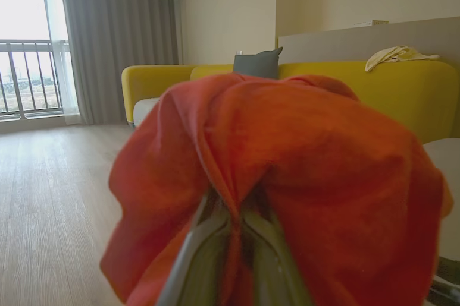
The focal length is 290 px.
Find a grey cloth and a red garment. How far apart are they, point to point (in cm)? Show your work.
Grey cloth: at (122, 32), depth ≈ 322.0 cm
Red garment: at (238, 131), depth ≈ 9.4 cm
Gap in the image plane ≈ 182.5 cm
Depth gap = 322.0 − 9.4 = 312.6 cm
Straight-line distance = √(gap in the image plane² + depth gap²) = √(182.5² + 312.6²) = 362.0 cm
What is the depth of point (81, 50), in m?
3.01
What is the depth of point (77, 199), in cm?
141.8
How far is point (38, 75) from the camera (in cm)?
292.5
